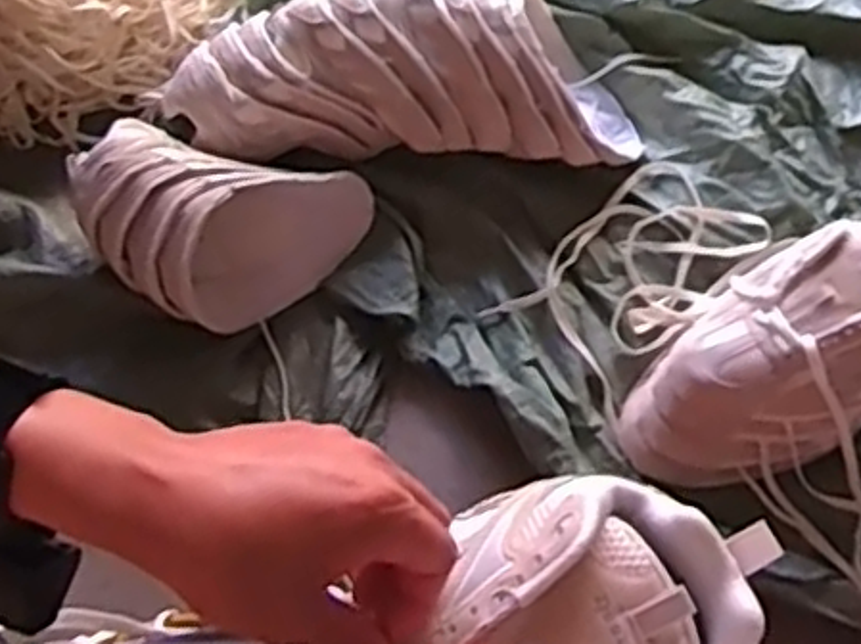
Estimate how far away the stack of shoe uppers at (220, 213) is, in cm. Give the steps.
Endpoints: (68, 161), (365, 235)
Actual span ≈ 29.2 cm
Apparent span = √((365 − 68)² + (235 − 161)²) = 306 px
Focal length ≈ 1070 px
Distance = focal length × actual span ÷ apparent span = 1070 × 29.2 ÷ 306 = 102.1 cm
